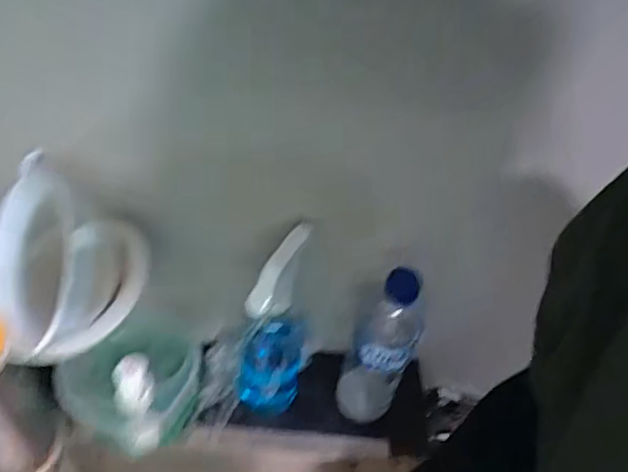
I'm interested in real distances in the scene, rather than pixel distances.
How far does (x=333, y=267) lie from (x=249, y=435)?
21.6 centimetres

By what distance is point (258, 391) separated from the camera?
0.624m

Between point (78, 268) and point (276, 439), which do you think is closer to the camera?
point (78, 268)

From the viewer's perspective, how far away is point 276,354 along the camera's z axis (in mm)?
603

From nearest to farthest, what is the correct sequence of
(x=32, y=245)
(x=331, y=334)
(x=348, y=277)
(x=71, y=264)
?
(x=71, y=264), (x=32, y=245), (x=348, y=277), (x=331, y=334)

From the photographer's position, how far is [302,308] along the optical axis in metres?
0.578

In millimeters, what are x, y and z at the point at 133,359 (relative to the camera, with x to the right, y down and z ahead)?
(-164, 112, 490)

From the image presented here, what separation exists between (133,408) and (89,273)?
173 millimetres

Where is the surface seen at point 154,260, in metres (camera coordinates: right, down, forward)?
(-0.174, 0.027, 0.586)

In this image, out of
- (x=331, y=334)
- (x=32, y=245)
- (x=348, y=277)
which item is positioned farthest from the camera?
(x=331, y=334)

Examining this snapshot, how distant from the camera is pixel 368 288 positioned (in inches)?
23.09

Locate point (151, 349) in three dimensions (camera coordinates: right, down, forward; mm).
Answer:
(-192, 134, 638)

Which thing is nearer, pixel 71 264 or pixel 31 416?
pixel 71 264

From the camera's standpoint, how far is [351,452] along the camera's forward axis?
0.601 m

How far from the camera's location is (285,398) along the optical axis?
629mm

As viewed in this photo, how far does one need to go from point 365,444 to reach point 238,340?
18.6 cm

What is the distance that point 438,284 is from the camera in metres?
0.594

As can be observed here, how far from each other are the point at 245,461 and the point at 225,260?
0.224m

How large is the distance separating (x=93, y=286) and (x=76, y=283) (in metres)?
0.021

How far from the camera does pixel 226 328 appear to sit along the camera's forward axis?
0.674 metres

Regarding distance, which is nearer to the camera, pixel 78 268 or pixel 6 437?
pixel 78 268

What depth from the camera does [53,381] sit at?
541mm

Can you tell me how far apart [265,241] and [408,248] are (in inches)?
5.85
